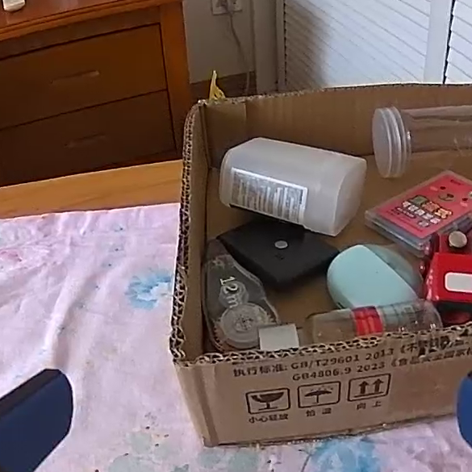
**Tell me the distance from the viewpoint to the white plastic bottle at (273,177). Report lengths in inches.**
About 14.9 inches.

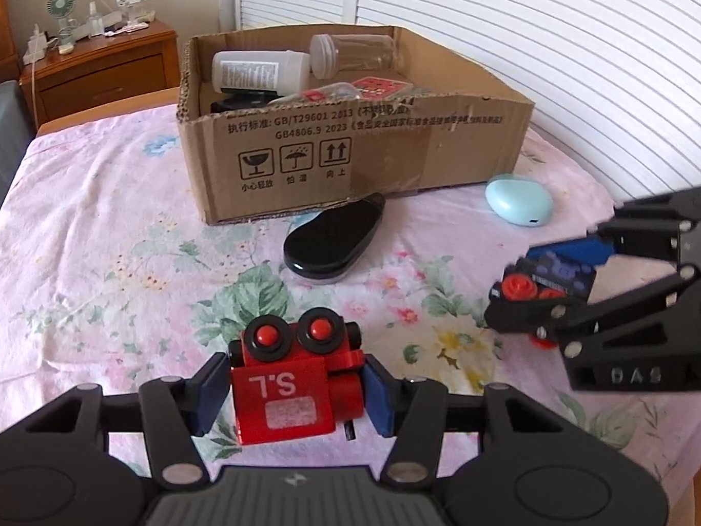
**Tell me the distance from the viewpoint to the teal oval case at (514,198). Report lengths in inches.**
About 9.4 inches.

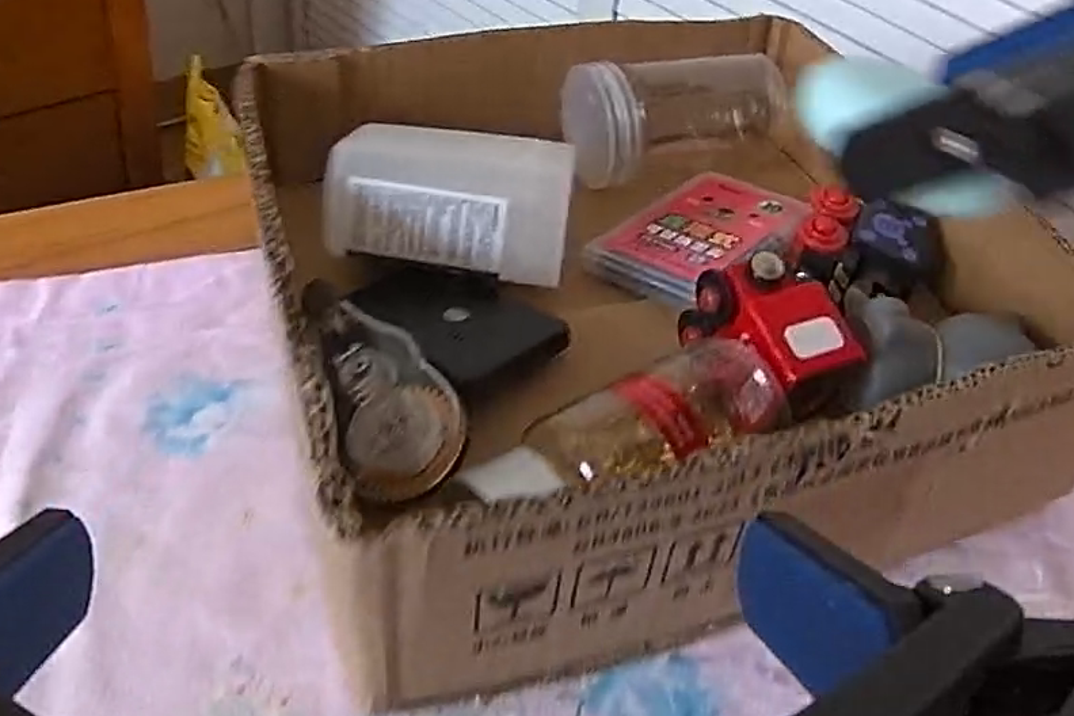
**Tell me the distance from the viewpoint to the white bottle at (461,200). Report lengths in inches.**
About 13.0 inches.

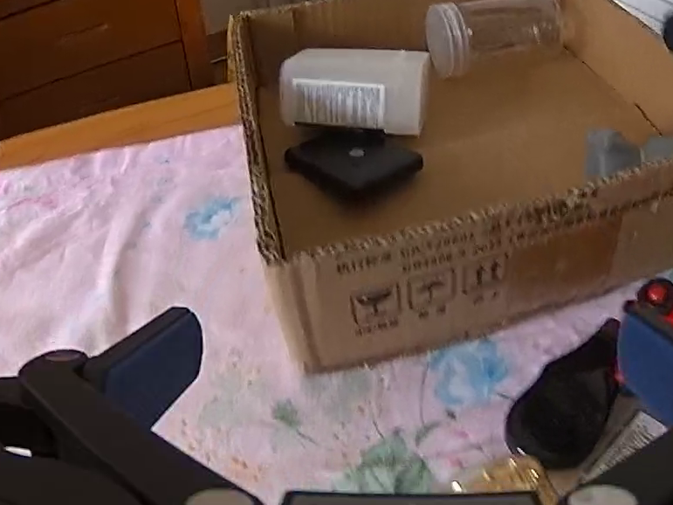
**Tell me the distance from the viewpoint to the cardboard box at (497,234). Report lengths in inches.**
About 10.1 inches.

